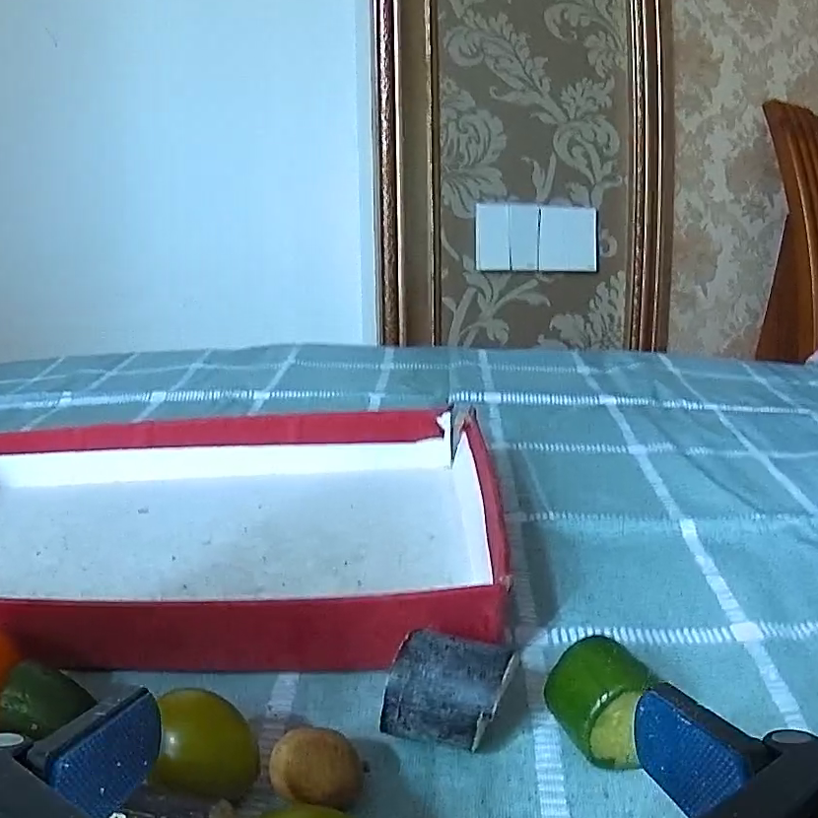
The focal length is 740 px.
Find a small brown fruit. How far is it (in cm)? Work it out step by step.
Location: (315, 768)
Opposite edges: (268, 760), (364, 774)
Span in the image = √((364 − 268)² + (774 − 760)²) = 97 px
True span ≈ 2.7 cm
Distance from the camera = focal length × true span ÷ span in the image = 740 × 2.7 ÷ 97 = 20.6 cm
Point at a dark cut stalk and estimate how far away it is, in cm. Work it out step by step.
Location: (448, 701)
Opposite edges: (387, 679), (500, 701)
Span in the image = √((500 − 387)² + (701 − 679)²) = 115 px
True span ≈ 3.3 cm
Distance from the camera = focal length × true span ÷ span in the image = 740 × 3.3 ÷ 115 = 21.2 cm
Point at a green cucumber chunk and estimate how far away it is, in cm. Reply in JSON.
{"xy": [599, 699], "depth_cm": 20.4}
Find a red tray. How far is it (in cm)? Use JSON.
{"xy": [151, 630], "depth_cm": 24.2}
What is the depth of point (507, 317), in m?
0.947
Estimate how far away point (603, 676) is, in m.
0.209
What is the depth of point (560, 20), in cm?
79.5
